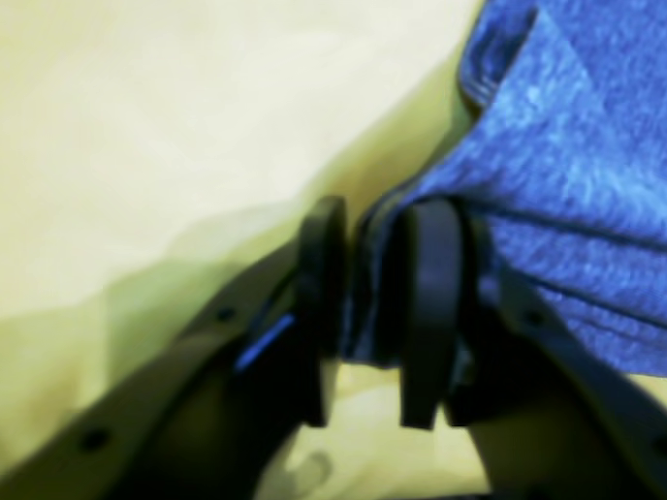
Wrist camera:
Query: depth from camera for the point at (352,426)
A. 13.1 cm
B. 18.5 cm
C. 9.3 cm
D. 26.0 cm
Result: A
Query: For this image, determine the depth of the point at (423,474).
A. 25.6 cm
B. 14.2 cm
Result: B
Query: how about the point at (61,218), is it farther than 20 cm from the camera
A. No
B. Yes
Result: A
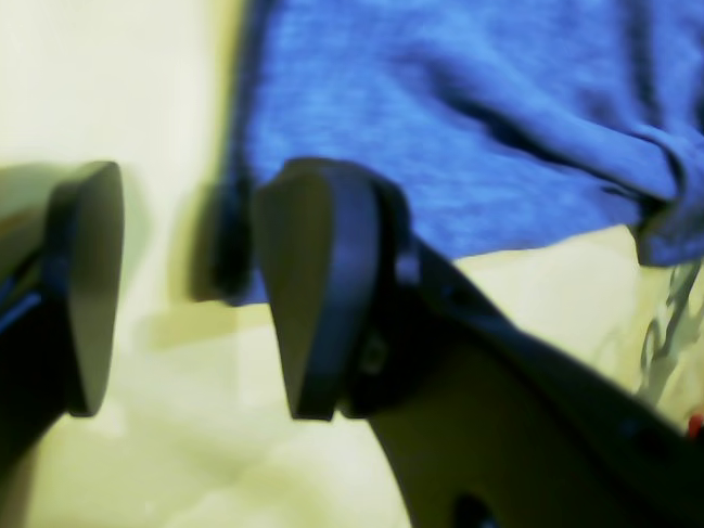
Query: depth from camera for the point at (605,202)
A. 17.4 cm
B. 35.6 cm
Result: B
Query: For this image, determine the depth of the point at (13,154).
A. 3.5 cm
B. 1.9 cm
C. 11.1 cm
D. 6.2 cm
Result: C
Query: how about the point at (266,500), is it farther than 44 cm from the camera
A. Yes
B. No
Result: B
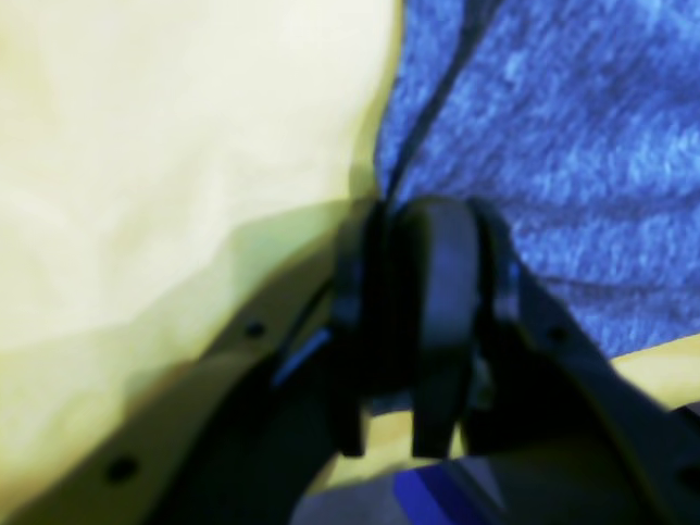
Query: depth from camera for the point at (249,240)
A. 7.4 cm
B. 12.8 cm
Result: B
Query: For this image, determine the depth of the point at (624,312).
A. 44.5 cm
B. 15.6 cm
C. 22.2 cm
D. 31.4 cm
Result: B
Query: how about the point at (16,177), is it farther than 20 cm from the camera
A. No
B. Yes
Result: A
